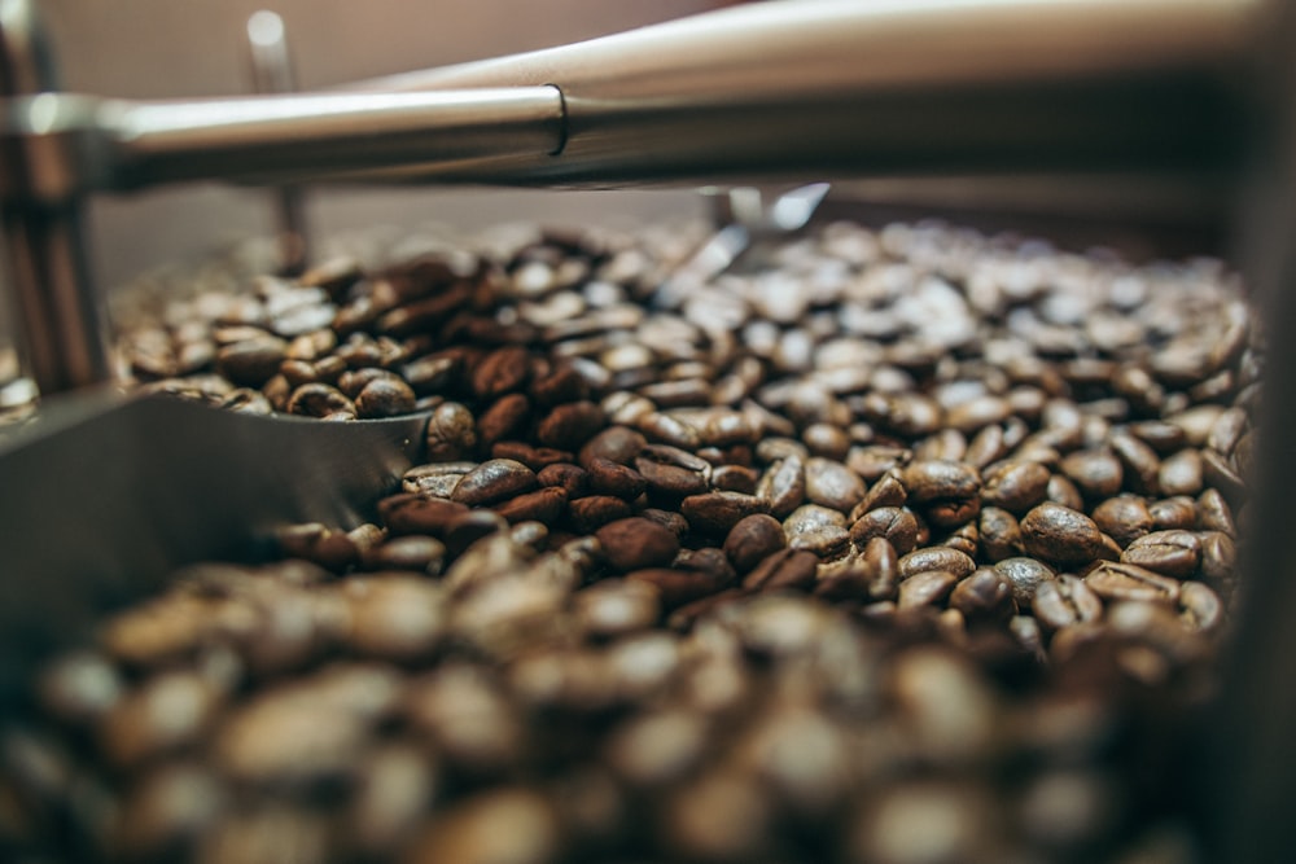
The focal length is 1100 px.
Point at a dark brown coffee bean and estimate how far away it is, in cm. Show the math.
Pixel: (1132, 583)
Edge pixels: (1085, 577), (1178, 591)
Size in pixels = √((1178 − 1085)² + (591 − 577)²) = 94 px
Physical size ≈ 1.0 cm
Depth = focal length × physical size / size in pixels = 1100 × 1.0 / 94 = 11.7 cm
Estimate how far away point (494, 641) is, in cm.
9.3
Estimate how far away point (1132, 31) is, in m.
0.094
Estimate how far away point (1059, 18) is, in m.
0.096
